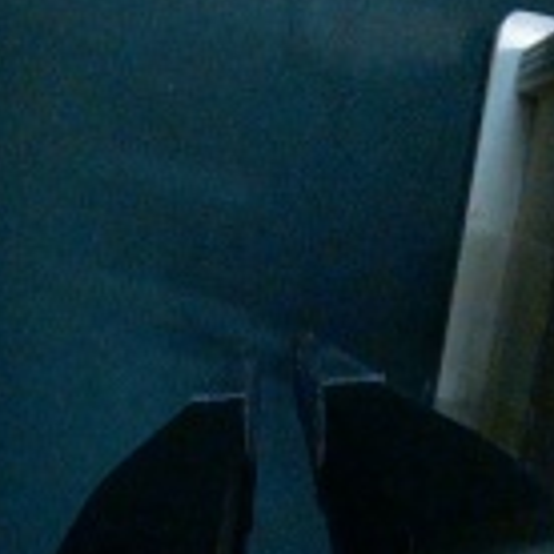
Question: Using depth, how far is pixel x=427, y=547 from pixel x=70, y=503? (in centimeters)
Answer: 22.1

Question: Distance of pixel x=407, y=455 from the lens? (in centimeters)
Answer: 9.1

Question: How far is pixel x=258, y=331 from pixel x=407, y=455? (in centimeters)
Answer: 15.8

